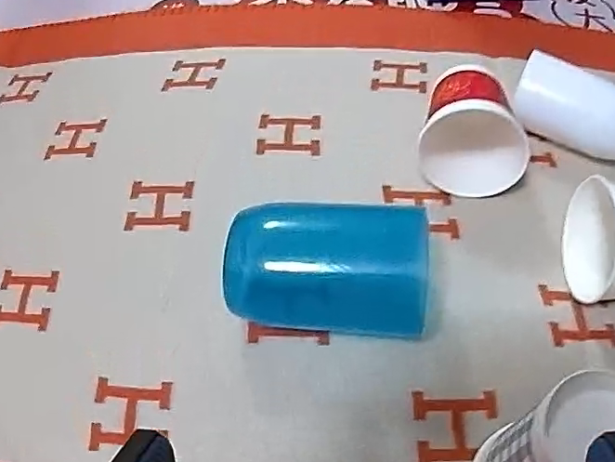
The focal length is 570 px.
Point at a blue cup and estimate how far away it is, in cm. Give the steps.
Location: (346, 270)
Endpoints: (224, 261), (427, 273)
Apparent size = √((427 − 224)² + (273 − 261)²) = 203 px
Real size ≈ 10.1 cm
Depth = focal length × real size / apparent size = 570 × 10.1 / 203 = 28.4 cm
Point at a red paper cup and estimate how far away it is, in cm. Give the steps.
Location: (470, 143)
Endpoints: (421, 131), (524, 131)
Apparent size = 524 − 421 = 103 px
Real size ≈ 6.5 cm
Depth = focal length × real size / apparent size = 570 × 6.5 / 103 = 36.0 cm
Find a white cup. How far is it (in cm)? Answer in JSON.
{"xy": [563, 101], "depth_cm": 38.1}
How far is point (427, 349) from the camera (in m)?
0.317
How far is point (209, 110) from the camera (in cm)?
42.2
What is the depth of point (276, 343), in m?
0.315
